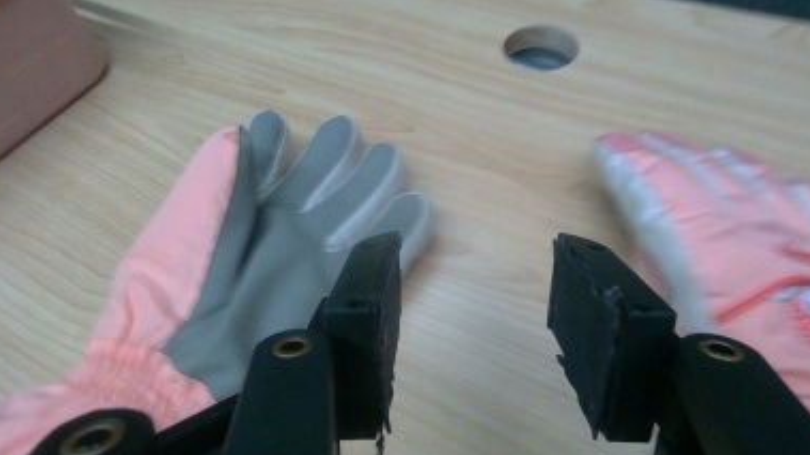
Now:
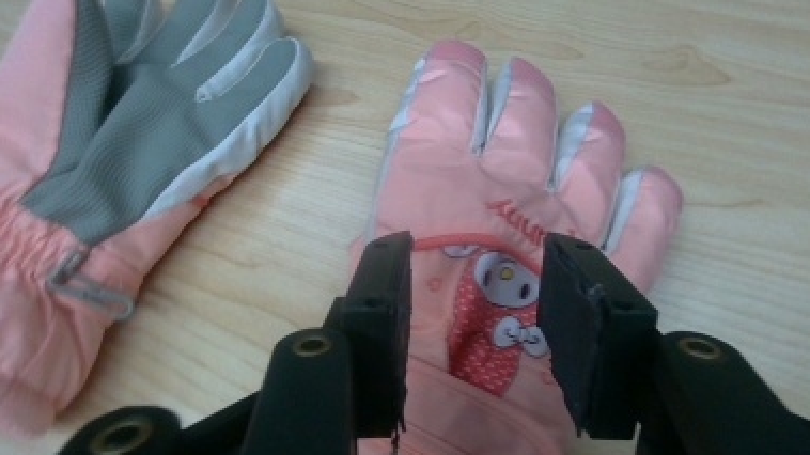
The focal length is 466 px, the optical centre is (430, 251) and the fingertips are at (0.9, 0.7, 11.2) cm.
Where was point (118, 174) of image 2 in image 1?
[252, 326]
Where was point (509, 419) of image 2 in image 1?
out of view
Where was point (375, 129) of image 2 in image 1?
[486, 286]
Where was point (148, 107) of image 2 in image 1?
[282, 257]
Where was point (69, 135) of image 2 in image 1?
[212, 282]
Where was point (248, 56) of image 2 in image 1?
[376, 207]
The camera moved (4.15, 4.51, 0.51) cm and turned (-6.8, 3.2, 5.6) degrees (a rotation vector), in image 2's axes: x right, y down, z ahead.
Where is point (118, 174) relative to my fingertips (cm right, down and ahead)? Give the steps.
Match in image 1: (252, 326)
Lens distortion: small
Corrected for the turn = (252, 326) rotated by (6.8, -3.2, -5.6) degrees = (230, 290)
Shift in y = 290 − 174 = 116 px
Pixels from centre = 290 − 251 = 39 px
Depth = (focal length × move down − pixels from centre × move ahead) ÷ shift = (466 × 4.51 − 39 × 0.51) ÷ 116 = (2101.66 − 19.89) ÷ 116 = 2081.77 ÷ 116 = 17.9 cm
Right of the camera = (x − centre x) × depth ÷ focal length = (118 − 430) × 17.9 ÷ 466 = -12.0 cm
Down from the camera = (y − centre y) × depth ÷ focal length = (174 − 251) × 17.9 ÷ 466 = -3.0 cm
Offset = (right, down, depth) − fingertips = (-12.0, -3.0, 17.9) − (0.9, 0.7, 11.2) = (-12.9, -3.7, 6.7) cm
Is that point where the fingertips would close? no
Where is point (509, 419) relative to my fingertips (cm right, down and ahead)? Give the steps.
Match in image 1: out of view, so can't triangulate
Depth by eye ≈ 13.6 cm
Right of the camera = (x − centre x) × depth ÷ focal length = (509 − 430) × 13.6 ÷ 466 = 2.3 cm
Down from the camera = (y − centre y) × depth ÷ focal length = (419 − 251) × 13.6 ÷ 466 = 4.9 cm
Offset = (right, down, depth) − fingertips = (2.3, 4.9, 13.6) − (0.9, 0.7, 11.2) = (1.4, 4.2, 2.4) cm
Is that point where the fingertips would close? no
